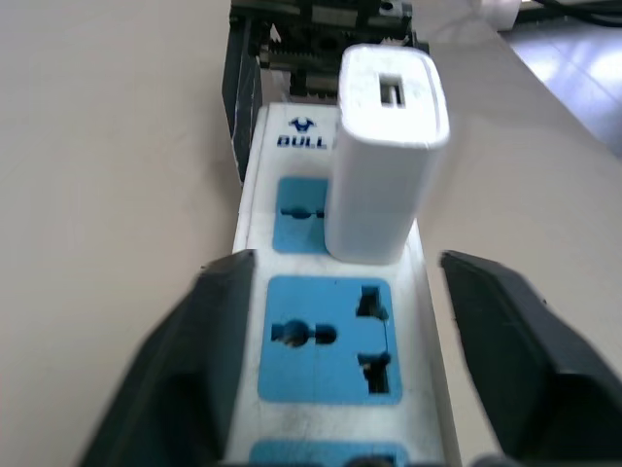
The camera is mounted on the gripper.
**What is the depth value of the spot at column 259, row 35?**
17 cm

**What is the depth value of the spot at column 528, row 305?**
7 cm

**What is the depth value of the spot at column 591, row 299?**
14 cm

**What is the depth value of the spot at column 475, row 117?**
21 cm

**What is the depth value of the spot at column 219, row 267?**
9 cm

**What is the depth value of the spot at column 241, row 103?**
16 cm

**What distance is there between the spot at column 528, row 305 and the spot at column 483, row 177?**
13 cm

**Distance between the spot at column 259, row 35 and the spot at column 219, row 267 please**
12 cm

